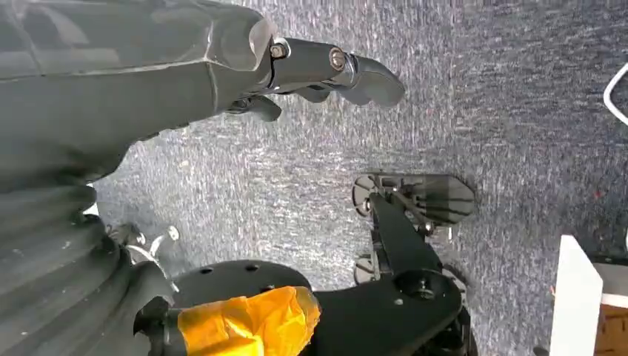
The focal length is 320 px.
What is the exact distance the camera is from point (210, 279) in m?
0.21

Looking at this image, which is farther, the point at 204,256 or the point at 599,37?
the point at 204,256

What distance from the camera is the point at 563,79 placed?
19.34 inches

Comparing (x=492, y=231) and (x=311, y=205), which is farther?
(x=311, y=205)

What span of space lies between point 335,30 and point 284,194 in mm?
401

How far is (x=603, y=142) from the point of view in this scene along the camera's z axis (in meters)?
0.49

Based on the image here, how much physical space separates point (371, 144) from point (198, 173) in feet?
1.81

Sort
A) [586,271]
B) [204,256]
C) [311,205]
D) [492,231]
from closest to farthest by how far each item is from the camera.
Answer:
[586,271] < [492,231] < [311,205] < [204,256]

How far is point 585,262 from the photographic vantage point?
0.46 m

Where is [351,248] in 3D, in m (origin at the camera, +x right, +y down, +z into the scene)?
(0.072, 0.155, 0.766)

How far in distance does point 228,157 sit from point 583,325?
811 mm

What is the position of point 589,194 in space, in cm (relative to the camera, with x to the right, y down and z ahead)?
(43.6, 1.8, 51.4)

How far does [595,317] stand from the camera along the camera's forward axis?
1.391 feet

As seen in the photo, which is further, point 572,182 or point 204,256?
point 204,256

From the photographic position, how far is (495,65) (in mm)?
529

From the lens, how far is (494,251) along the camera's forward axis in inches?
23.98

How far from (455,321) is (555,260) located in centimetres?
45.8

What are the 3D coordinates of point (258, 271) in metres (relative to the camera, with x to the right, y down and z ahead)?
(-0.043, 0.061, 0.221)

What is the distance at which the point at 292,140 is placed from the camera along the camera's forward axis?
76.1cm

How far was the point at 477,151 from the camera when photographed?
57.7cm

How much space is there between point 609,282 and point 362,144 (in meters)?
0.46

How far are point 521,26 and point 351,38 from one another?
292 mm

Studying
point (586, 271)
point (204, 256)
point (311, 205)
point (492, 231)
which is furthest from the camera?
point (204, 256)
